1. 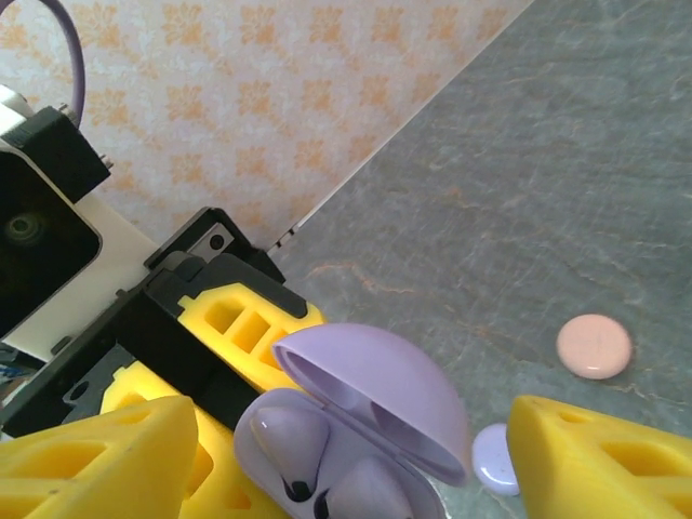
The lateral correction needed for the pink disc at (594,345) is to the right.
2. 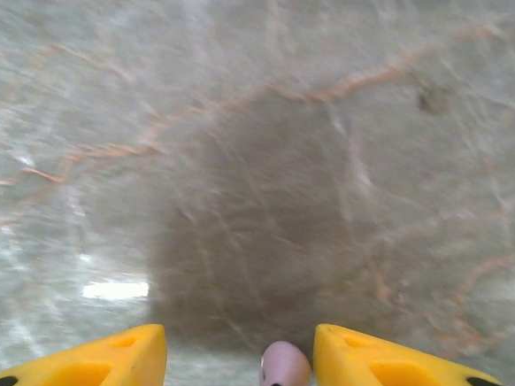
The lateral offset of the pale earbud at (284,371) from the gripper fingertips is 0.012 m to the right.
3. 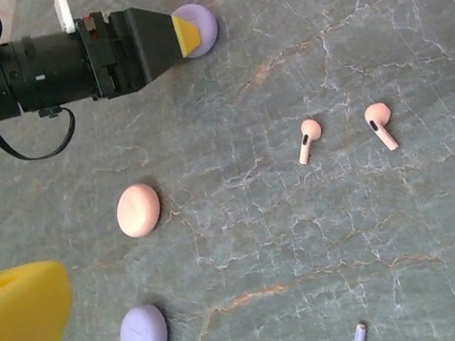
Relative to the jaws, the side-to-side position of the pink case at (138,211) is 0.122 m to the left.
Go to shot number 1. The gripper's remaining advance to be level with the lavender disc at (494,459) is 0.146 m.
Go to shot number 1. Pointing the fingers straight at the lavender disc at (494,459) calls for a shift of 0.107 m to the right and 0.201 m down.
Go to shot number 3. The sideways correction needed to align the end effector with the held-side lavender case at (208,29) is 0.057 m to the left.
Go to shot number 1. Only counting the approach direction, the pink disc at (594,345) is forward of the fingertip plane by 0.181 m.
